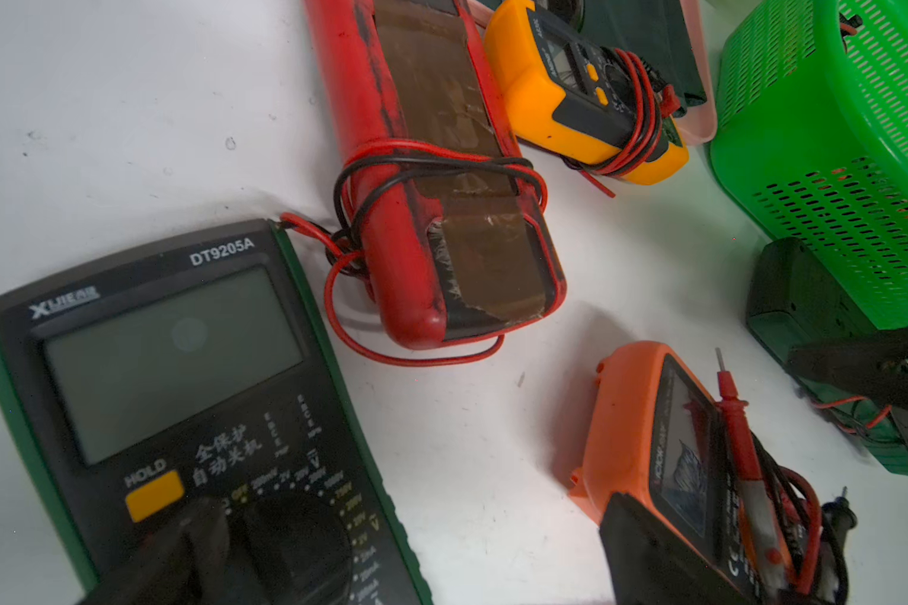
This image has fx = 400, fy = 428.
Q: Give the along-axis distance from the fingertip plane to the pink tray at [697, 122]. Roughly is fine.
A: 0.29 meters
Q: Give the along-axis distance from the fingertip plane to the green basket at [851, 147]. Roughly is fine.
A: 0.20 meters
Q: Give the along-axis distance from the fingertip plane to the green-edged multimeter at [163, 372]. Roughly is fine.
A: 0.03 meters
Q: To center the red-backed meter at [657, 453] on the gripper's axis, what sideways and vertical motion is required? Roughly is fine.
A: right: 0.10 meters, then down: 0.04 meters
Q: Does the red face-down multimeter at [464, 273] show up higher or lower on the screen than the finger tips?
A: higher
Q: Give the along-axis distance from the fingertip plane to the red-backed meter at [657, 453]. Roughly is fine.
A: 0.05 meters
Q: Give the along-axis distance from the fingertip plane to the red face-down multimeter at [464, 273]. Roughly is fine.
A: 0.07 meters
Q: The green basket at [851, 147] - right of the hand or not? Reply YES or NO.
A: YES
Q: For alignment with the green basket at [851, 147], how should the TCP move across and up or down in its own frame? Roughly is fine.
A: right: 0.28 meters, then up: 0.05 meters
